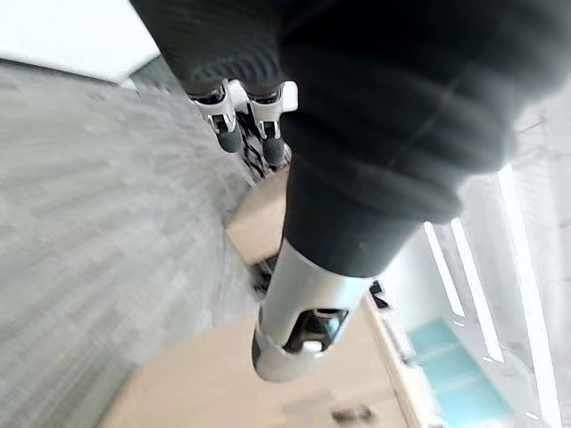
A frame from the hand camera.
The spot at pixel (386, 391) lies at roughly 45.9 cm from the camera.
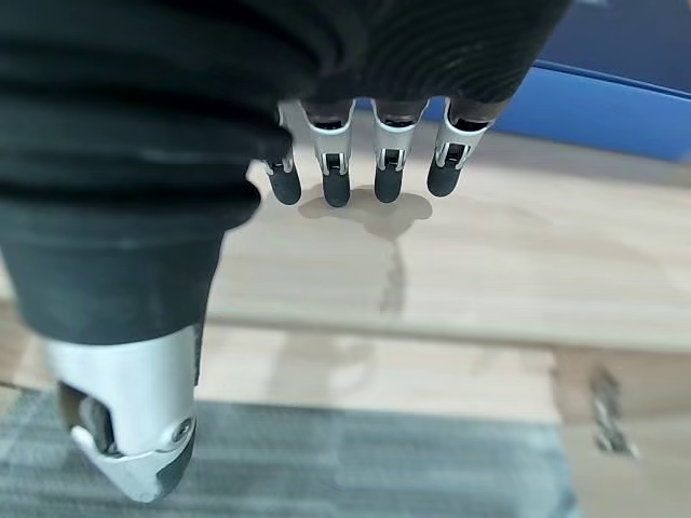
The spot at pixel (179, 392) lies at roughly 7.0 cm from the camera.
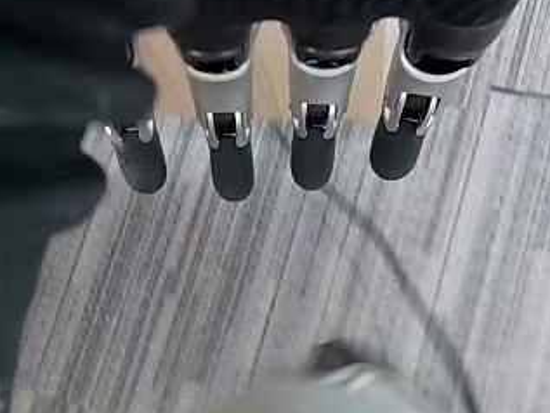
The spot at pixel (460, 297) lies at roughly 63.3 cm from the camera.
